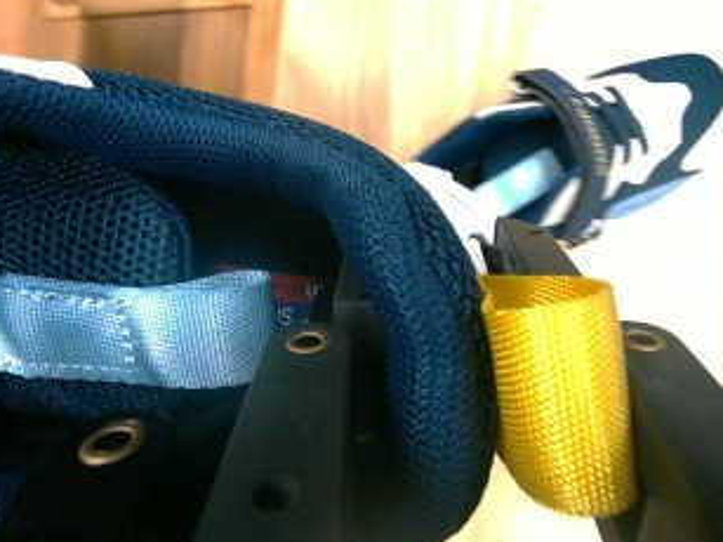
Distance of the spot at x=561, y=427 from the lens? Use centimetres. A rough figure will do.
7 centimetres

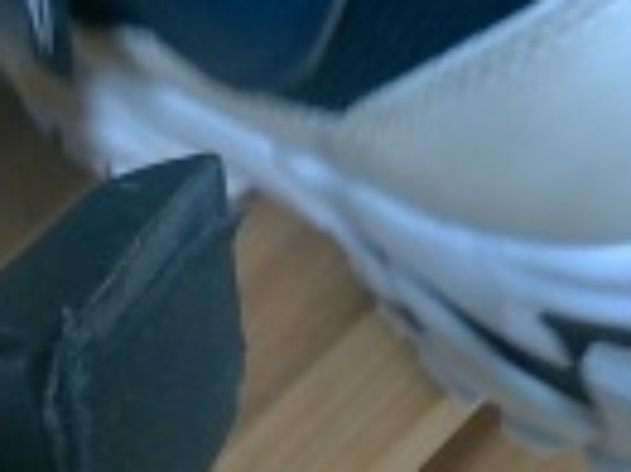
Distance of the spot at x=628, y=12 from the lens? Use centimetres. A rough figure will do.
10 centimetres

